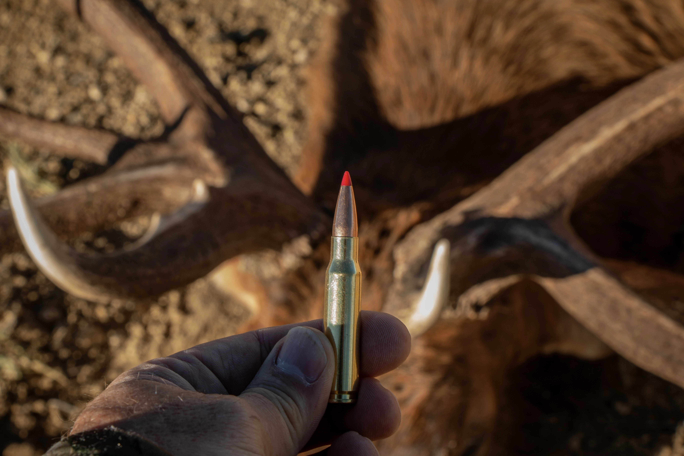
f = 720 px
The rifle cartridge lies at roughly 220 mm from the camera.
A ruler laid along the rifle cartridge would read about 71 mm.
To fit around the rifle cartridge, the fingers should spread 11 mm.
